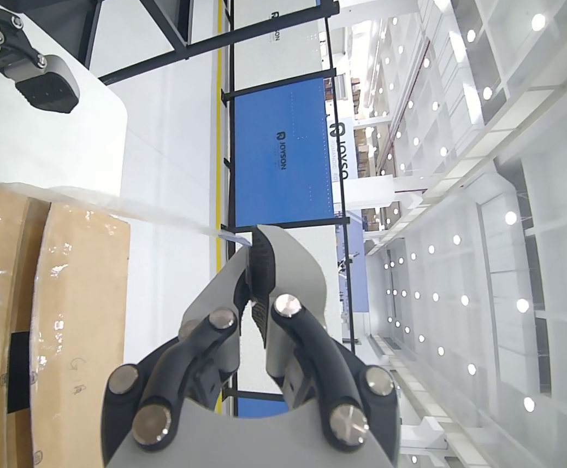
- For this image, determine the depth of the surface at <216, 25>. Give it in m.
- Roughly 2.597 meters.
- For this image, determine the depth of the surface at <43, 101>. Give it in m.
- Roughly 0.207 meters.
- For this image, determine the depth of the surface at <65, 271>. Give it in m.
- Roughly 0.218 meters.
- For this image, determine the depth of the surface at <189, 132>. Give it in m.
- Roughly 2.010 meters.
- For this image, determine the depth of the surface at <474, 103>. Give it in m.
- Roughly 3.593 meters.
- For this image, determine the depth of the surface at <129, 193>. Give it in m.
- Roughly 1.360 meters.
